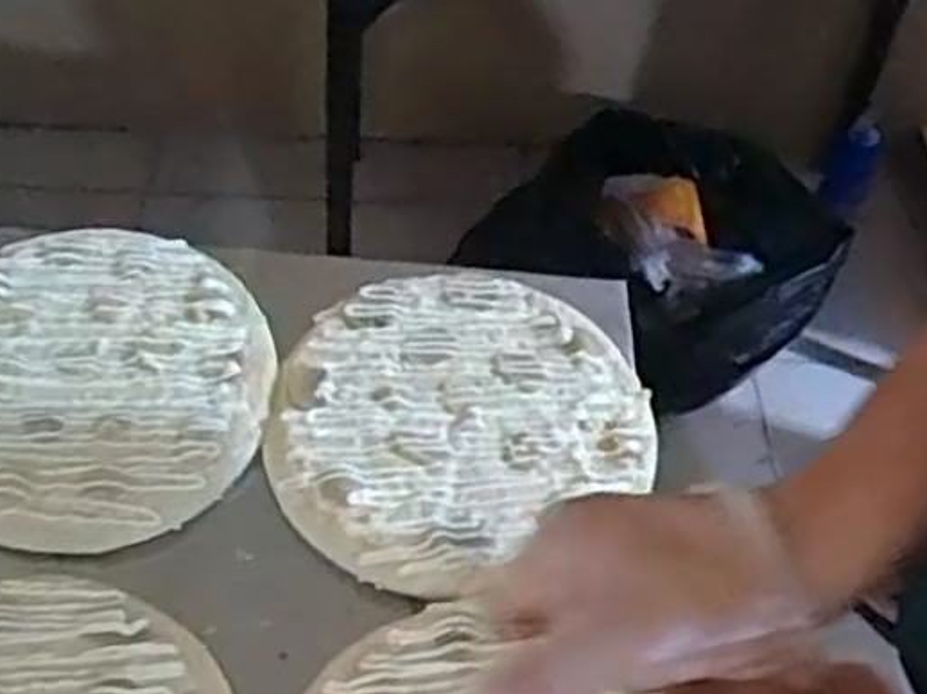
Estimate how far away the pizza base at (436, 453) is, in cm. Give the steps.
Edges: (263, 437), (657, 437)
True size ≈ 21.2 cm
Size in pixels = 657 - 263 = 394 px
Focal length ≈ 1170 px
Depth = focal length × true size / size in pixels = 1170 × 21.2 / 394 = 63.0 cm
